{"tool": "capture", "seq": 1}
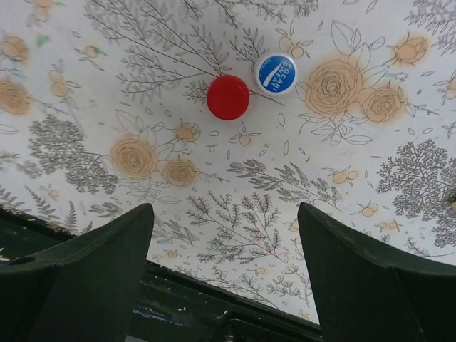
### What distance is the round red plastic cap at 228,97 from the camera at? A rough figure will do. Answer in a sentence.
The estimated depth of the round red plastic cap at 228,97 from the camera is 0.20 metres.

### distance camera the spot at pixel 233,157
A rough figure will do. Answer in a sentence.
Looking through the camera, the spot at pixel 233,157 is about 0.24 metres away.

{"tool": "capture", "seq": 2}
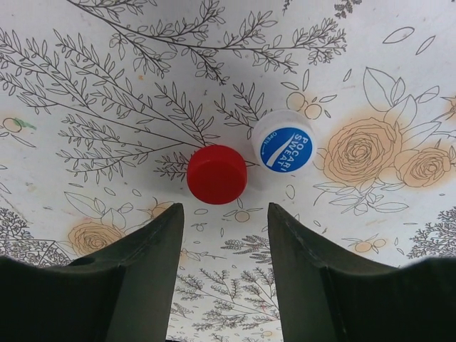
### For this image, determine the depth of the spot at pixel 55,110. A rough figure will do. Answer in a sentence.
Relative to the camera, the spot at pixel 55,110 sits at a depth of 0.13 metres.

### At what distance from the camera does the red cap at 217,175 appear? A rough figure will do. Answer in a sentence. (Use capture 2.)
The distance between the lens and the red cap at 217,175 is 0.14 metres.

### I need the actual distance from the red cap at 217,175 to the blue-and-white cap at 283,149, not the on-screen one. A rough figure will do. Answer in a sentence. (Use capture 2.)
The Euclidean distance from the red cap at 217,175 to the blue-and-white cap at 283,149 measures 0.03 metres.

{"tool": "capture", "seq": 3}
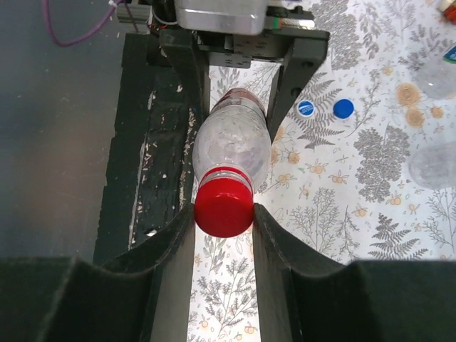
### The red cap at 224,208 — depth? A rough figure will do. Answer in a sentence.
From where the picture was taken, the red cap at 224,208 is about 0.14 metres away.

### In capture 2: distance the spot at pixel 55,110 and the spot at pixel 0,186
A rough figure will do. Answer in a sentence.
As the crow flies, the spot at pixel 55,110 to the spot at pixel 0,186 is 0.07 metres.

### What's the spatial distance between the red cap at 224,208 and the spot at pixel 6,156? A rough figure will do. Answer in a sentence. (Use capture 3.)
From the red cap at 224,208 to the spot at pixel 6,156 it is 0.49 metres.

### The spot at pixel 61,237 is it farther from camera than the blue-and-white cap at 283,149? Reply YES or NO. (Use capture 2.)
YES

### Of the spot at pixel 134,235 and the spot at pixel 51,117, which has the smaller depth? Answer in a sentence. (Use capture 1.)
The spot at pixel 134,235 and the spot at pixel 51,117 differ in depth, and the closer of them is the spot at pixel 134,235.

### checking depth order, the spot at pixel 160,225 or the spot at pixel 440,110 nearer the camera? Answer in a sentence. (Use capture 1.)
Measured from the camera, the closer of the spot at pixel 160,225 and the spot at pixel 440,110 is the spot at pixel 440,110.

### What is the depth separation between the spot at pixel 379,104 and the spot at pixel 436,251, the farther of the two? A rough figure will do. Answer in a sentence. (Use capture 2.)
The additional distance from the camera to the spot at pixel 436,251, beyond the spot at pixel 379,104, is 0.06 metres.

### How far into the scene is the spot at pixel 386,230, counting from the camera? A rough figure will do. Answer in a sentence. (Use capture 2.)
The spot at pixel 386,230 is at a depth of 0.18 metres.

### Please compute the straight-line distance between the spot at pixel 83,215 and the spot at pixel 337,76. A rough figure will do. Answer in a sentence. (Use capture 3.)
The direct distance between the spot at pixel 83,215 and the spot at pixel 337,76 works out to 0.48 metres.

